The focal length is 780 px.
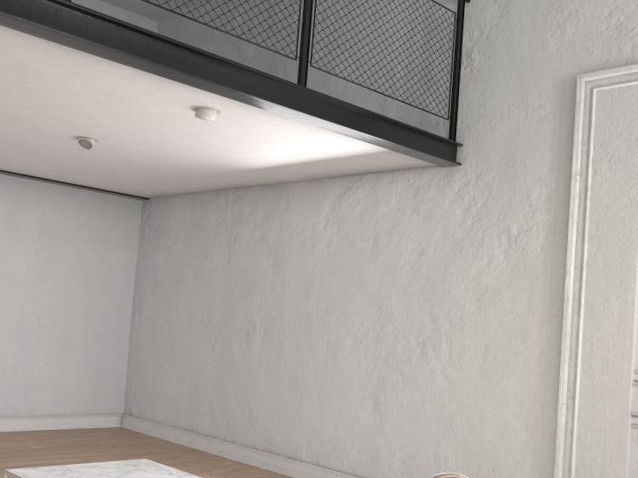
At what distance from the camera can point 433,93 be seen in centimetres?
579

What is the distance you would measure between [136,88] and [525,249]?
2621 mm

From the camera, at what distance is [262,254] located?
22.7 ft

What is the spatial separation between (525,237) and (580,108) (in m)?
0.86

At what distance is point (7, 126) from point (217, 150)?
1.46 metres

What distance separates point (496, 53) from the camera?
214 inches

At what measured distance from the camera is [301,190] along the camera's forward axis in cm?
666

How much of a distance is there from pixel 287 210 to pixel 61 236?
255cm

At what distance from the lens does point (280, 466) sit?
20.9ft

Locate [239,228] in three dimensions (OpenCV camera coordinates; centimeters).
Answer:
(-74, -10, 720)

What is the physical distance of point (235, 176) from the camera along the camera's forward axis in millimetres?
6675

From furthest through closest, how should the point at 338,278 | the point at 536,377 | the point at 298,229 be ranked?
the point at 298,229
the point at 338,278
the point at 536,377

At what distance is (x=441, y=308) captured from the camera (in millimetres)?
5470

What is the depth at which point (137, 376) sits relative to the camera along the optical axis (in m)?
8.11

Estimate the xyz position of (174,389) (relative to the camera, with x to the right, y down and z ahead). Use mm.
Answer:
(-1435, 1495, 7614)

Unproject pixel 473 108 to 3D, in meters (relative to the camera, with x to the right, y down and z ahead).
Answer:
(1.08, -0.91, 5.51)

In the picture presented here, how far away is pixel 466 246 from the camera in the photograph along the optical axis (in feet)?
17.7

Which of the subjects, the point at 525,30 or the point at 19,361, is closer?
the point at 525,30

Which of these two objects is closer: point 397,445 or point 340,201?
point 397,445

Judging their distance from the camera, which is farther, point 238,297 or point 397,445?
point 238,297

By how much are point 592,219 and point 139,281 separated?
5077 mm

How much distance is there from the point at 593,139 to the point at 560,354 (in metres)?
1.33

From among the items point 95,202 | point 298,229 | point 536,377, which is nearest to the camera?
point 536,377
